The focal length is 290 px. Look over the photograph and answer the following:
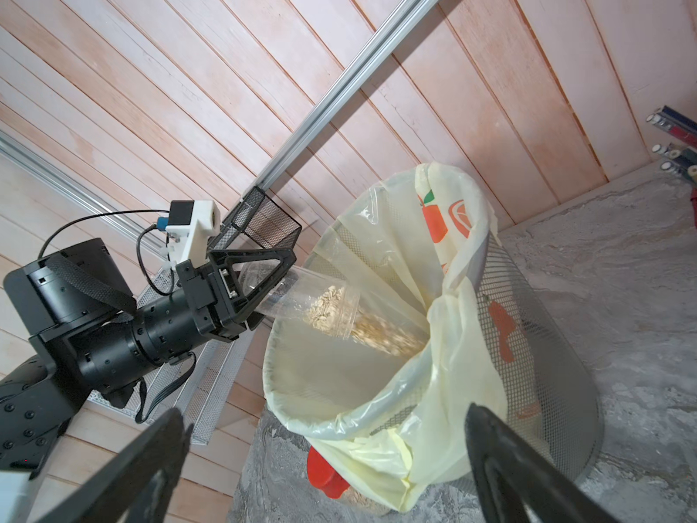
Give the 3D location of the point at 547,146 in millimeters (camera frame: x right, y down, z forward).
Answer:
(316, -172, 487)

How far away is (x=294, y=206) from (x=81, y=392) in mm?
493

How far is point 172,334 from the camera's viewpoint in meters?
0.25

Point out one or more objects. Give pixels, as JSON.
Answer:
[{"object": "clear jar", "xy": [318, 299]}, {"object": "grey mesh bin", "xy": [539, 362]}]

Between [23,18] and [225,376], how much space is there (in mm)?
785

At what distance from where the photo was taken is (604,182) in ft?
1.65

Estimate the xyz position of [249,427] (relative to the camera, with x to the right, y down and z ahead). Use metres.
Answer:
(-0.300, 0.462, 0.858)

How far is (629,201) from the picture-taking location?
0.43m

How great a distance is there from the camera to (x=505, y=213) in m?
0.58

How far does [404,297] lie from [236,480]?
2.454 feet

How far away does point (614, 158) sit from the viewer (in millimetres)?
473

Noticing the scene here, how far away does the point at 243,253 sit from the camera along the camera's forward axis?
270 millimetres

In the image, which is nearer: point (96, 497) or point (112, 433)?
point (96, 497)

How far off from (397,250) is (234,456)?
772 millimetres

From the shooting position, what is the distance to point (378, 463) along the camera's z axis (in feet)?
0.67

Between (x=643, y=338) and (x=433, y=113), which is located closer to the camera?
(x=643, y=338)

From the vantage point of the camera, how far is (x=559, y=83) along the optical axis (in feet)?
1.40

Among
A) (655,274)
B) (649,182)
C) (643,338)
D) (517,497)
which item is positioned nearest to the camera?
(517,497)
